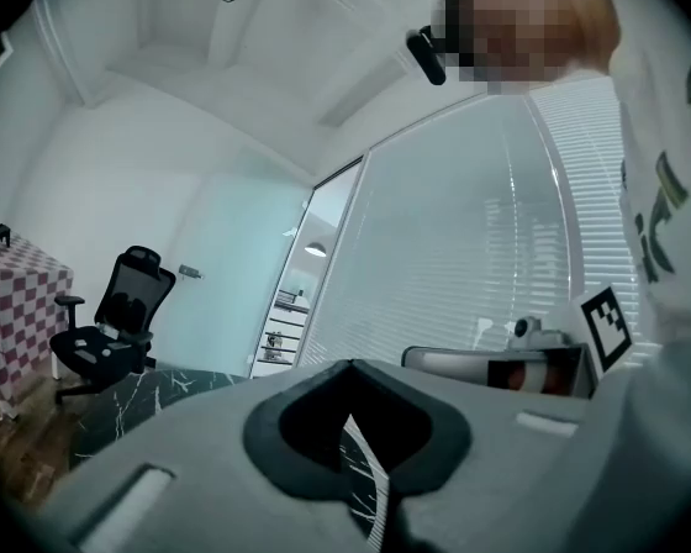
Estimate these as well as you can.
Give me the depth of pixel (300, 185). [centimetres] 202 centimetres
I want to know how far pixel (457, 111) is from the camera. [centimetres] 74 centimetres
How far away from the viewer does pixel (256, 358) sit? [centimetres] 182 centimetres
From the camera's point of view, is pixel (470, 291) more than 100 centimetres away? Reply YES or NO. NO
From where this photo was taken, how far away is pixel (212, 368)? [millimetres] 1528 millimetres
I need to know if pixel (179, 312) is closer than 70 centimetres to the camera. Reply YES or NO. NO
